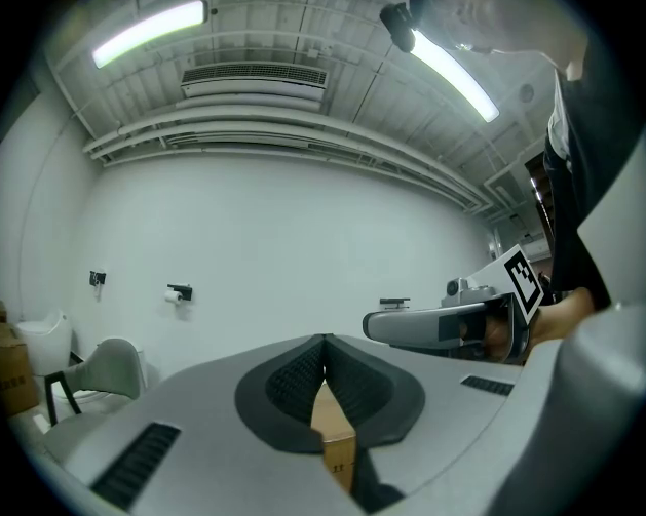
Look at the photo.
What distance is there between point (418, 263) and point (437, 220)? I need it in feet. Reply in plain English.
Answer:
2.8 ft or so.
Point (313, 188) — depth? I need it in feet. Reply in plain English.
Answer:
4.8 ft.
Can you tell me whether point (418, 263) or point (437, 220) is closer to the camera? Reply in plain English.
Answer:
Point (418, 263) is closer to the camera.
Check: point (297, 364) nearer than 0.38 ft to camera? (yes/no)
Answer:
Yes.
Between point (443, 328) and point (448, 203), which is nearer the lens? Reply in plain English.
Answer:
It looks like point (443, 328) is nearer.
